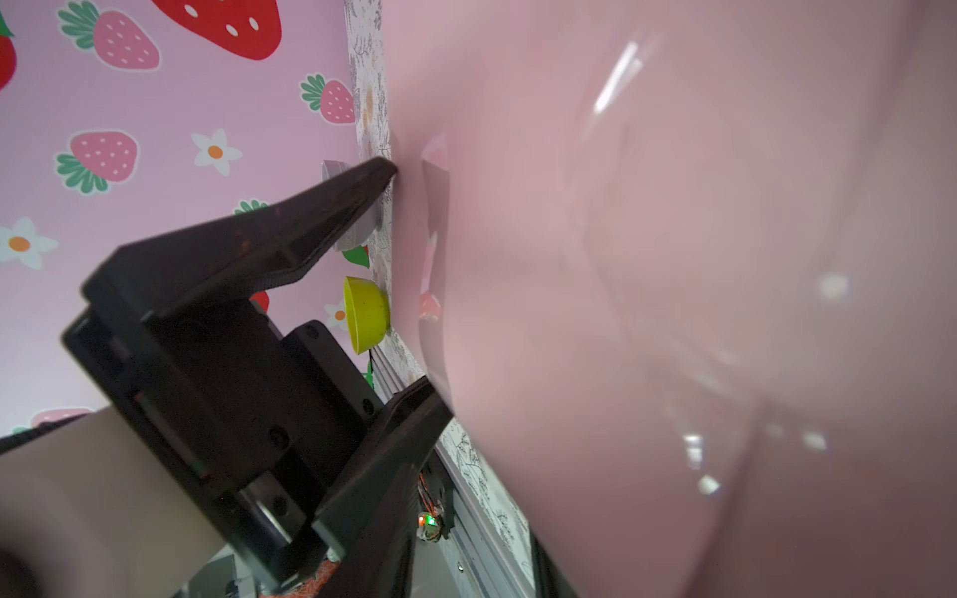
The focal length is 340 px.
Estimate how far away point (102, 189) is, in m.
0.473
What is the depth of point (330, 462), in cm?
13.0
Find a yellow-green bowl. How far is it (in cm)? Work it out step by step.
Position in the image: (367, 304)
Opposite edges: (363, 279), (371, 347)
Span in pixels = sqrt((371 - 363)^2 + (347 - 279)^2) = 68 px
True span ≈ 9.5 cm
Depth = focal length * true span / span in pixels = 340 * 9.5 / 68 = 47.5 cm
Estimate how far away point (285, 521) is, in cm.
10.7
